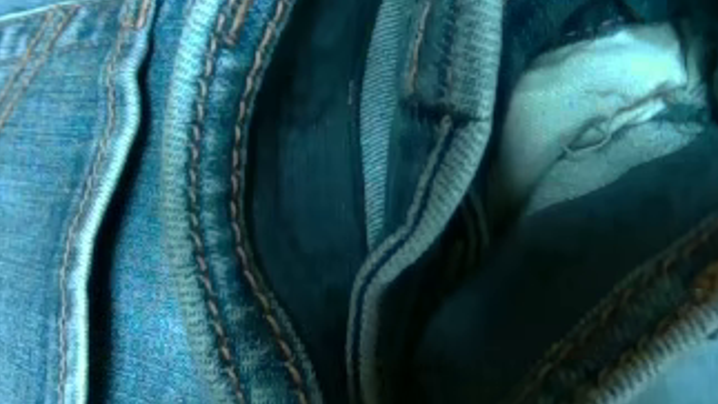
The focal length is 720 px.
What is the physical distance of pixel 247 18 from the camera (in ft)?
0.299

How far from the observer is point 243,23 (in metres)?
0.091

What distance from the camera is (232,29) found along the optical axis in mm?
90

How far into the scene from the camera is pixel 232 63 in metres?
0.091

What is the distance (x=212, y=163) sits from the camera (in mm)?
90
